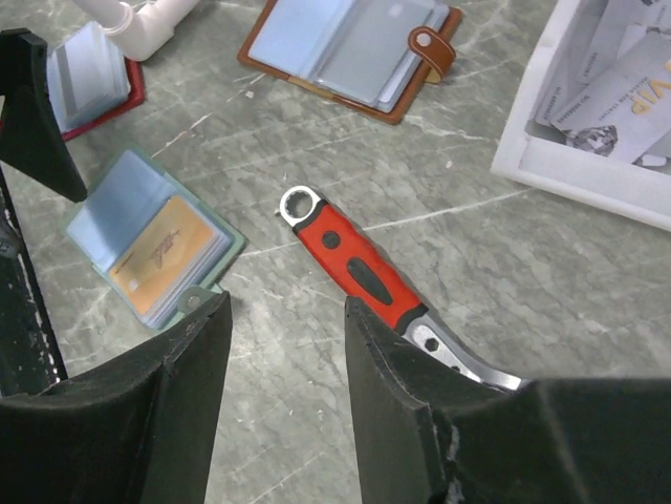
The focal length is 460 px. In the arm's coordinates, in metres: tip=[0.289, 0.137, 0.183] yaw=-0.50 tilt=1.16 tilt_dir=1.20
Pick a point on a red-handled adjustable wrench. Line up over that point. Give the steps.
Red-handled adjustable wrench: pixel (342, 249)
Going straight down, the gripper lands at: (372, 342)
Error right in the image ≈ -0.016 m
Error up in the image ≈ 0.062 m
Image right, in the arm's axes = (cos(yaw), sin(yaw)) = (cos(-0.50), sin(-0.50)) = (0.878, -0.479)
Image up, in the arm's axes = (-sin(yaw), cos(yaw)) = (0.479, 0.878)
Move = error right · image right + error up · image up = -0.016 · (0.878, -0.479) + 0.062 · (0.479, 0.878) = (0.016, 0.062) m
New position = tip + move = (0.289, 0.137) + (0.016, 0.062) = (0.305, 0.199) m
Distance to move = √(0.016² + 0.062²) = 0.064 m
Already lined up (within 0.02 m)? 0.064 ≥ 0.02, so no
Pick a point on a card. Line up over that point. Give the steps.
Card: pixel (659, 83)
Going straight down, the gripper lands at: (372, 342)
Error right in the image ≈ 0.189 m
Error up in the image ≈ 0.152 m
Image right, in the arm's axes = (cos(yaw), sin(yaw)) = (cos(-0.50), sin(-0.50)) = (0.878, -0.479)
Image up, in the arm's axes = (-sin(yaw), cos(yaw)) = (0.479, 0.878)
Move = error right · image right + error up · image up = 0.189 · (0.878, -0.479) + 0.152 · (0.479, 0.878) = (0.239, 0.043) m
New position = tip + move = (0.289, 0.137) + (0.239, 0.043) = (0.528, 0.180) m
Distance to move = √(0.239² + 0.043²) = 0.243 m
Already lined up (within 0.02 m)? 0.243 ≥ 0.02, so no
